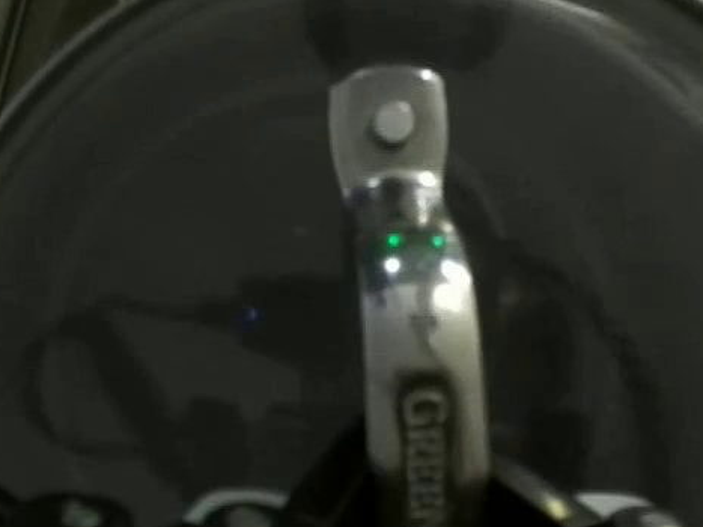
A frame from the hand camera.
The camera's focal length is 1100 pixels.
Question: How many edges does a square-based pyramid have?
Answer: A square-based pyramid has eight edges.

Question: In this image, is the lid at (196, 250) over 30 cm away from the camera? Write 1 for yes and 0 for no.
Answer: 0

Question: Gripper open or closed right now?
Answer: I can't tell for sure, since the gripper's fingers aren't clearly visible in this dark, blurry view.

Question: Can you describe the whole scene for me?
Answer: It's a dim, blurry close-up looking down at a round, dark glass lid. A shiny metal handle with a rivet and raised lettering runs down from the top middle, with small green and white lights reflected in it. Dark shapes and cable-like reflections show in the glass, and parts of dark and pale objects show along the bottom edge.

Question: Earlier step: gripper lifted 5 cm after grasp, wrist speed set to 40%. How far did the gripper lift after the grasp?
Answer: 5 cm

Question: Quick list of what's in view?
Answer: Glass lid, metal handle, green and white light reflections

